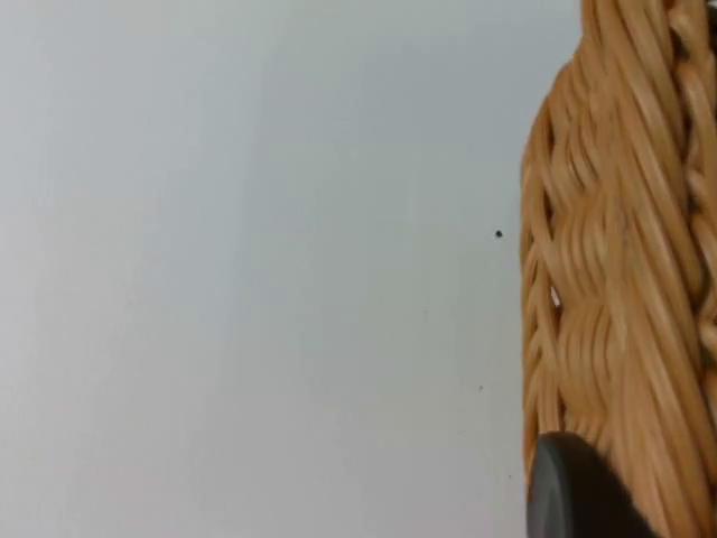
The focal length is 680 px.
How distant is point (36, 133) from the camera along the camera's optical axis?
0.223 metres

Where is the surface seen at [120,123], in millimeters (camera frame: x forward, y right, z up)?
(229, -80, 52)

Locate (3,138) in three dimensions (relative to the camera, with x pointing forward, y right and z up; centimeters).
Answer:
(22.1, -11.4, 4.6)

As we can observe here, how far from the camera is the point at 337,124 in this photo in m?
0.244

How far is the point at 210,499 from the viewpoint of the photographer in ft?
0.676

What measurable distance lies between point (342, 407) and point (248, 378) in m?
0.031

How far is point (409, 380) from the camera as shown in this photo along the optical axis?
0.733 feet

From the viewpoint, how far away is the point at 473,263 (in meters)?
0.235

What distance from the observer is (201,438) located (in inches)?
8.25

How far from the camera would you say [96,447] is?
20.4 cm

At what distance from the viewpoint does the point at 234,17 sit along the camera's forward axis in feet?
0.810

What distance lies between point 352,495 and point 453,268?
81 mm

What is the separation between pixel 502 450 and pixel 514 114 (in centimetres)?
12.2

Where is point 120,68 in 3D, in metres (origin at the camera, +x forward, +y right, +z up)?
(0.234, -0.082, 0.072)

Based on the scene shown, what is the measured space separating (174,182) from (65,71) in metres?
0.052

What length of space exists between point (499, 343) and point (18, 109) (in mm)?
174

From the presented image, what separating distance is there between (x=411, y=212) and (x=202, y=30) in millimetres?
97

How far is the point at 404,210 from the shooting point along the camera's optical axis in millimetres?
240
